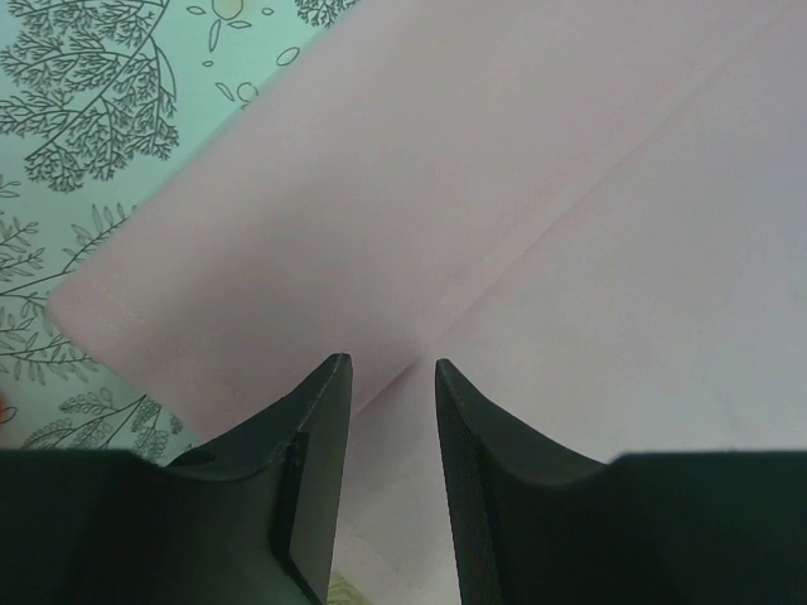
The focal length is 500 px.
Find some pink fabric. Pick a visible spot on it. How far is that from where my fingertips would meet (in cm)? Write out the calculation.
Where the fingertips would meet: pixel (389, 366), depth ~ 14.9 cm
Pink fabric: pixel (380, 185), depth ~ 15.9 cm
Forward = object depth - fingertip depth = 15.9 - 14.9 = 1.0 cm
Right of the fingertips ~ -0.3 cm
Down from the fingertips ~ -5.7 cm
Total distance = sqrt(forward**2 + right**2 + down**2) = sqrt(1.0**2 + (-0.3)**2 + (-5.7)**2) = 5.8 cm
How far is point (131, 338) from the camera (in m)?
0.159
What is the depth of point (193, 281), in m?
0.158
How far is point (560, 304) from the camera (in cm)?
17.1
